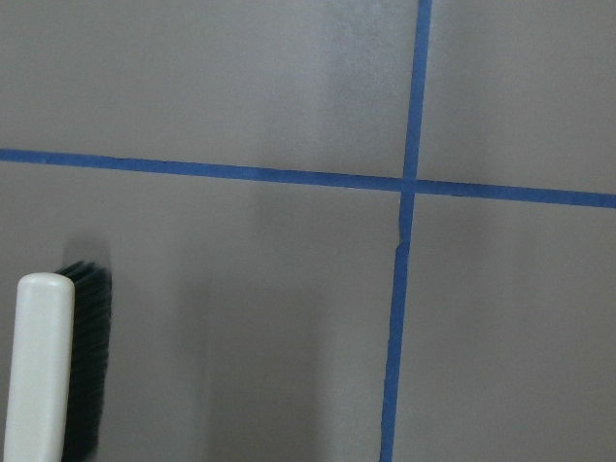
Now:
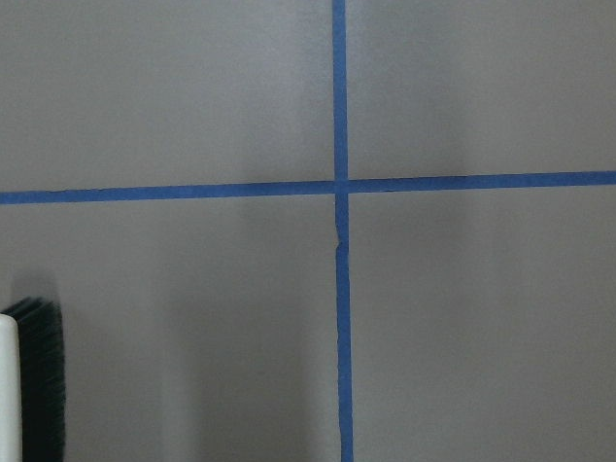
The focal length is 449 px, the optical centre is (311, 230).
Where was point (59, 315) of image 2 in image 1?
[110, 282]
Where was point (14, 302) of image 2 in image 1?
[67, 265]
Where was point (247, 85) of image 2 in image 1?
[323, 72]
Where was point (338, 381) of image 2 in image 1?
[384, 381]
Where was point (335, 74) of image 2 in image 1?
[414, 70]
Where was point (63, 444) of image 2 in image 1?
[101, 411]
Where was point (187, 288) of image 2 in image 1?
[240, 270]
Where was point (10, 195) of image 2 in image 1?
[72, 157]
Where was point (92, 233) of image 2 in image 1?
[151, 205]
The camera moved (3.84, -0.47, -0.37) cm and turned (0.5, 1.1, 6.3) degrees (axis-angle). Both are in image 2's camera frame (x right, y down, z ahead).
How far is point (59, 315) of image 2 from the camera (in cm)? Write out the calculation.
Same point in image 1: (110, 282)
Lens distortion: small
Without the rotation = (110, 282) rotated by (-0.5, -1.1, -6.3) degrees = (107, 309)
Shift in x = 107 - 59 = 48 px
Pixels from centre = 107 - 311 = -204 px
Depth = (focal length · move right - pixels from centre · move ahead) / shift = (449 · 3.84 - (-204) · (-0.37)) / 48 = (1724.16 - 75.48) / 48 = 1648.68 / 48 = 34.3 cm
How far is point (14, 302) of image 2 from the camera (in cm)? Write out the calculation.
Same point in image 1: (67, 265)
Lens distortion: small
Without the rotation = (67, 265) rotated by (-0.5, -1.1, -6.3) degrees = (61, 297)
Shift in x = 61 - 14 = 47 px
Pixels from centre = 61 - 311 = -250 px
Depth = (focal length · move right - pixels from centre · move ahead) / shift = (449 · 3.84 - (-250) · (-0.37)) / 47 = (1724.16 - 92.5) / 47 = 1631.66 / 47 = 34.7 cm
